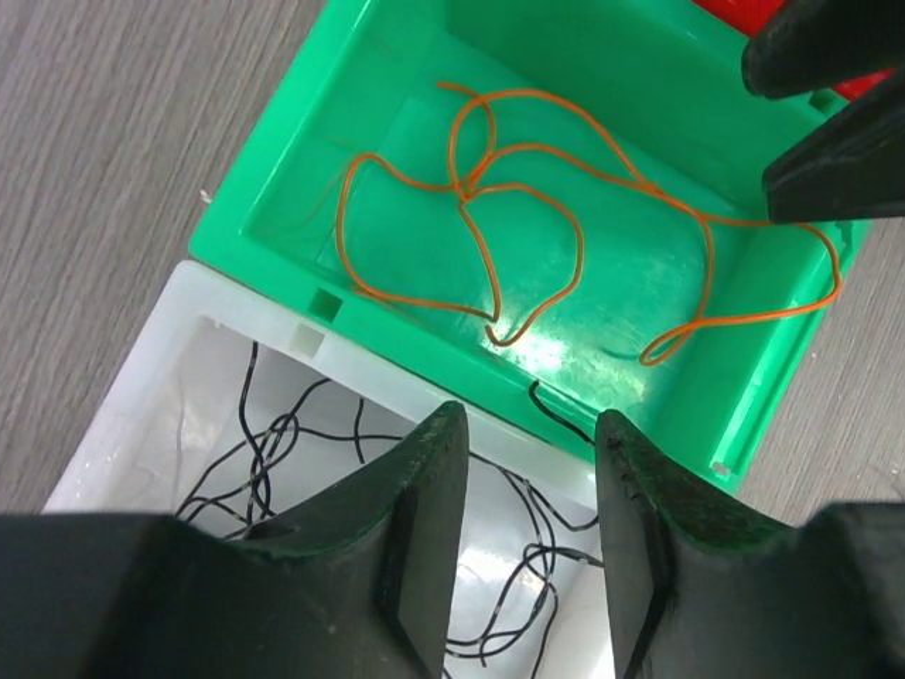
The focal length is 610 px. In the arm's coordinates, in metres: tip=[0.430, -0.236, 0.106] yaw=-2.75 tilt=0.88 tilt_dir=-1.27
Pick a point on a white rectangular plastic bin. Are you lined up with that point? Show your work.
White rectangular plastic bin: pixel (161, 432)
Where the gripper would land if it went straight down: (525, 412)
Offset right in the image ≈ -0.093 m
Offset up in the image ≈ -0.005 m
Image right, in the arm's axes = (cos(yaw), sin(yaw)) = (cos(-2.75), sin(-2.75)) = (-0.924, -0.382)
Image up, in the arm's axes = (-sin(yaw), cos(yaw)) = (0.382, -0.924)
Move = offset right · image right + offset up · image up = -0.093 · (-0.924, -0.382) + (-0.005) · (0.382, -0.924) = (0.084, 0.040) m
Target = tip + move = (0.430, -0.236) + (0.084, 0.040) = (0.514, -0.196) m
Length of the move = √(0.084² + 0.040²) = 0.093 m
Lined up (within 0.02 m)? 0.093 ≥ 0.02, so no
